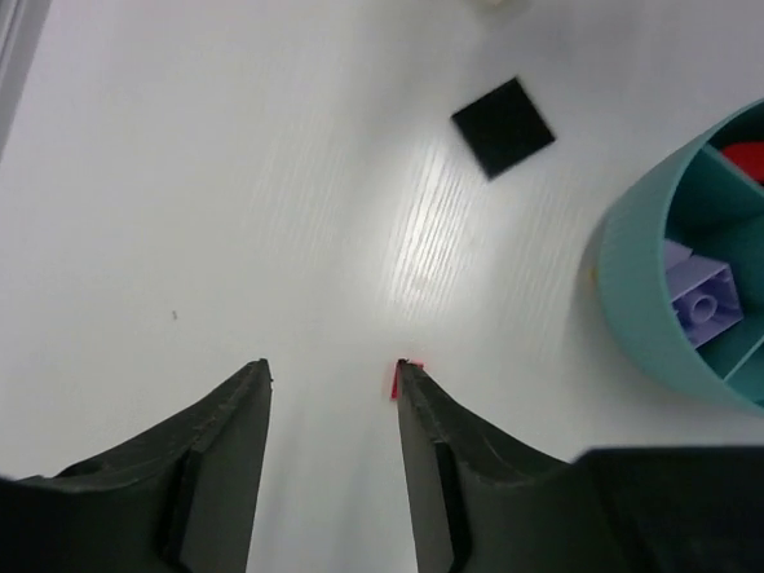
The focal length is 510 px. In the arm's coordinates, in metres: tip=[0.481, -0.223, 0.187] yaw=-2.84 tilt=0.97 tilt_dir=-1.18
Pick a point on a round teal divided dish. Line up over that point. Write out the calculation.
Round teal divided dish: pixel (696, 201)
Where the gripper would land: (380, 364)
Gap right in the picture ≈ 0.163 m
Gap up in the picture ≈ 0.079 m
Picture right, in the arm's axes = (cos(yaw), sin(yaw)) = (cos(-2.84), sin(-2.84)) = (-0.955, -0.297)
Picture up, in the arm's axes = (-sin(yaw), cos(yaw)) = (0.297, -0.955)
Move = gap right × picture right + gap up × picture up = 0.163 × (-0.955, -0.297) + 0.079 × (0.297, -0.955) = (-0.132, -0.124) m
Target = tip + move = (0.481, -0.223) + (-0.132, -0.124) = (0.349, -0.347) m
Distance to move = √((-0.132)² + (-0.124)²) = 0.181 m
Lined up before moving (within 0.02 m)? 0.181 ≥ 0.02, so no
